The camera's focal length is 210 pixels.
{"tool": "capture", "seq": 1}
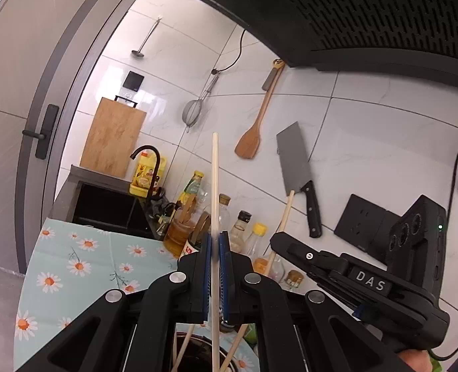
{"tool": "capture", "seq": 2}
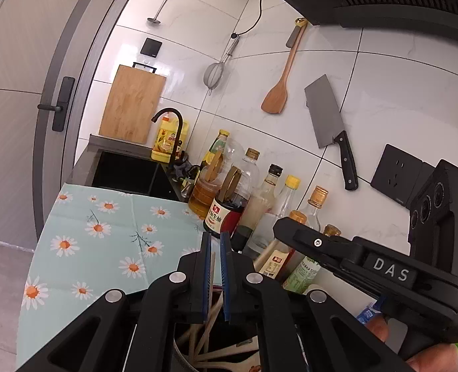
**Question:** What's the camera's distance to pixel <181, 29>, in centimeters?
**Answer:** Roughly 79.2 centimetres

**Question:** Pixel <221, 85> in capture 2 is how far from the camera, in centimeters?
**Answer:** Roughly 90.3 centimetres

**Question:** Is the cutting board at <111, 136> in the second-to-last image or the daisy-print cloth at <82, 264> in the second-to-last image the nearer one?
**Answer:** The daisy-print cloth

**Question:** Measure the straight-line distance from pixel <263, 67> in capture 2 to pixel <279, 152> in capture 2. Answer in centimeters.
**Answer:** Roughly 35.4 centimetres

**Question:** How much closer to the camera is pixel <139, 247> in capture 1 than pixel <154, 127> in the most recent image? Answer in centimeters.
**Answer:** 38.8 centimetres

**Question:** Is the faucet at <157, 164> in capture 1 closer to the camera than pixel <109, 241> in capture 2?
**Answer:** No

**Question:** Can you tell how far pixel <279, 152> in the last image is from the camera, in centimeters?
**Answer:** Roughly 54.8 centimetres

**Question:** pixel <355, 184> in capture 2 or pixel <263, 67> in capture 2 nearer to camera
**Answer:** Pixel <355, 184> in capture 2

